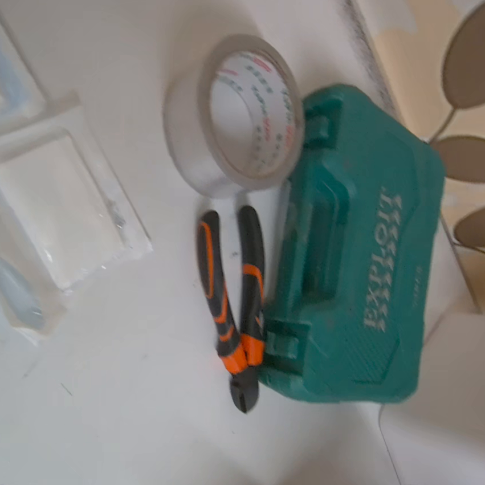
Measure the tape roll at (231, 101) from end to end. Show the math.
Physical size ≈ 10.4 cm
Edges: (164, 129), (301, 101)
Size in pixels = √((301 - 164)² + (129 - 101)²) = 140 px
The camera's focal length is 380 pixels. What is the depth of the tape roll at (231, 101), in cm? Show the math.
Depth = focal length × physical size / size in pixels = 380 × 10.4 / 140 = 28.2 cm
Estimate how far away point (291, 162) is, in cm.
28.4
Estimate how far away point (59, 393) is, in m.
0.242
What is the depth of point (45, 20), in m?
0.225
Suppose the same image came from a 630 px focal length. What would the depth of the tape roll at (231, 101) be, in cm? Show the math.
Depth = focal length × physical size / size in pixels = 630 × 10.4 / 140 = 46.8 cm
